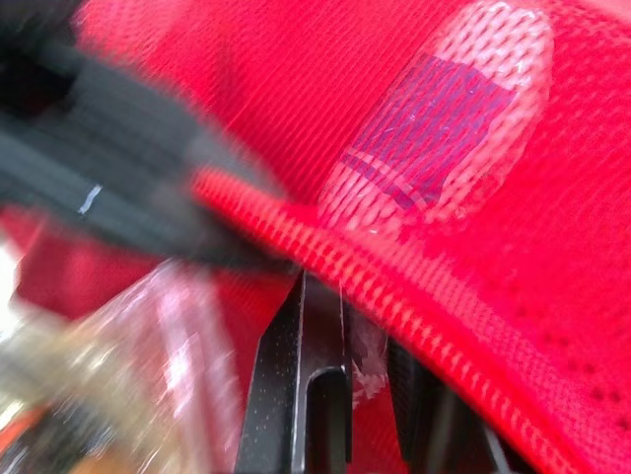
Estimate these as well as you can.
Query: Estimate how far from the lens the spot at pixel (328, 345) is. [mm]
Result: 61 millimetres.
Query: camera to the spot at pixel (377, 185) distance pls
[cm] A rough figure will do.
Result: 8 centimetres.
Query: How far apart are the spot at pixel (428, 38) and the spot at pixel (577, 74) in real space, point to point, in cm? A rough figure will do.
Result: 3 centimetres.
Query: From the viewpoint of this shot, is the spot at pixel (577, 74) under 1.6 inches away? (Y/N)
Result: N.
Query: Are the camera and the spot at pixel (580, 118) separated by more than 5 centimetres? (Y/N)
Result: Y.
